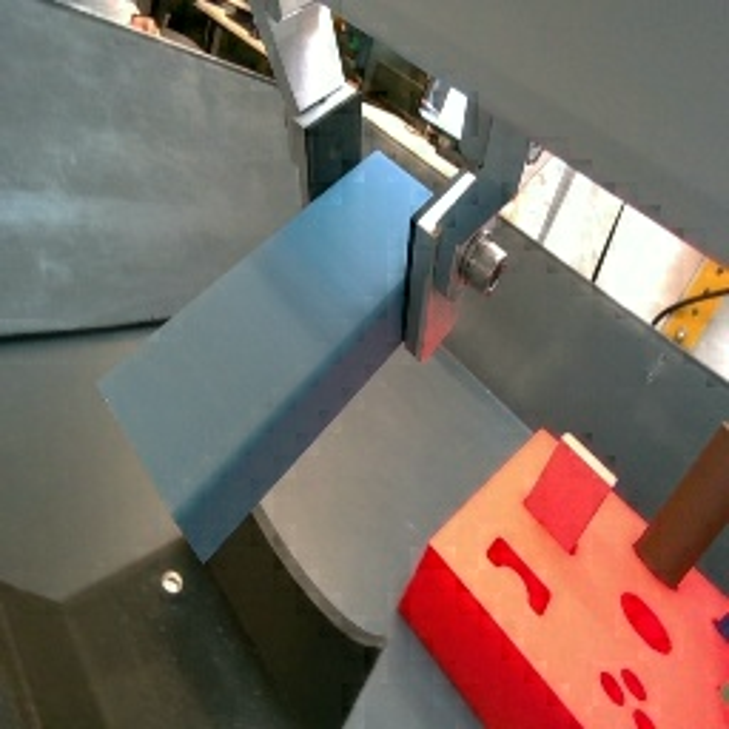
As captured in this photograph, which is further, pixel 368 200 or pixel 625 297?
pixel 625 297

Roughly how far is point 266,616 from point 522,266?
1.523 ft

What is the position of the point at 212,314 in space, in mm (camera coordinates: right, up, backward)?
(-36, 9, -111)

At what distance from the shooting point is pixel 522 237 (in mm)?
562

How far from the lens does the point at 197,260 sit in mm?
422

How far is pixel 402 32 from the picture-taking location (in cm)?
7.7

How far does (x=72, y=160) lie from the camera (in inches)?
13.82

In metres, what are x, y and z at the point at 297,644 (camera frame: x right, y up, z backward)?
(-0.028, -0.099, -0.209)

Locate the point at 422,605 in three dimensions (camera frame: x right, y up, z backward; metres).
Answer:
(0.042, -0.114, -0.279)

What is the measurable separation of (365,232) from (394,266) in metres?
0.012

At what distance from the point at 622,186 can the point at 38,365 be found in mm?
357

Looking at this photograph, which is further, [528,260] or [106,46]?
[528,260]

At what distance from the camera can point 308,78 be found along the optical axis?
12.5 cm

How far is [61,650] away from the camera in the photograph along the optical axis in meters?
0.188

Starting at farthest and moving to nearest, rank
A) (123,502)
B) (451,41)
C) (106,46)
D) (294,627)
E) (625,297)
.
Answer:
(625,297) → (106,46) → (123,502) → (294,627) → (451,41)

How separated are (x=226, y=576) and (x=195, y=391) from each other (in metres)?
0.165

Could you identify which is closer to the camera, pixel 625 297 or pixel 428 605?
pixel 428 605

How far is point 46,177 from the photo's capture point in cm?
33.5

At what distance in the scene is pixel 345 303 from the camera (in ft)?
0.376

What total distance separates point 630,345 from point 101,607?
527mm

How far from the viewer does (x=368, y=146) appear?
67.6cm

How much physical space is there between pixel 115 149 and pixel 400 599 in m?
0.358

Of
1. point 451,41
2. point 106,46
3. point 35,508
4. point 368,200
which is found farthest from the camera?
point 106,46
